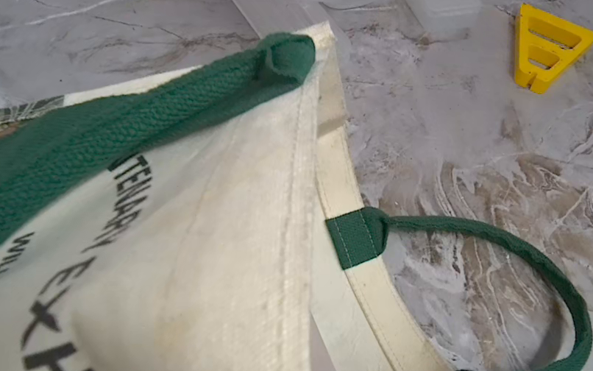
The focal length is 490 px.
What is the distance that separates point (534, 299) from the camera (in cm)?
37.7

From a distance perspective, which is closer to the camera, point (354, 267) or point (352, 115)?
point (354, 267)

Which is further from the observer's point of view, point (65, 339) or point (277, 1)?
point (277, 1)

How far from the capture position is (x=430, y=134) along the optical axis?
1.594 ft

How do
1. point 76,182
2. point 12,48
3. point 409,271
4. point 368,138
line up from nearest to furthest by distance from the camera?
point 76,182 → point 409,271 → point 368,138 → point 12,48

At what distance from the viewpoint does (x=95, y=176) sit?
190 millimetres

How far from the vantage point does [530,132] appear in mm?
496

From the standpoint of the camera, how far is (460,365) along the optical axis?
1.113 ft

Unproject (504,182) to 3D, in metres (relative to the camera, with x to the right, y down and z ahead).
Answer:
(0.197, -0.001, 0.451)

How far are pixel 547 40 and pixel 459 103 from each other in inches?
5.89

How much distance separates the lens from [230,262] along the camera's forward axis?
116 millimetres

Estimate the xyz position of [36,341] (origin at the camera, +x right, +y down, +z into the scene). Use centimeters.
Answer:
(-6.7, 3.9, 13.6)

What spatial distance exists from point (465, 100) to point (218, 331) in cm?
47.1

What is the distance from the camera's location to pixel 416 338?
29.9 cm

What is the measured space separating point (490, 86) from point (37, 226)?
476 millimetres

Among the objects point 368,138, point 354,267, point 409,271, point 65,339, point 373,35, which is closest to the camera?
point 65,339

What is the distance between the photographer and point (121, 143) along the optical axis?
0.191 meters

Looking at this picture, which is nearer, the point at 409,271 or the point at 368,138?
the point at 409,271

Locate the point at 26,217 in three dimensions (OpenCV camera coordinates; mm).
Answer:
(-90, 12, 181)

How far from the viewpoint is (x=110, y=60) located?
1.700ft

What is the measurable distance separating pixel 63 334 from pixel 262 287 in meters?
0.061

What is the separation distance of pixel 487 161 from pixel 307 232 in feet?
1.306
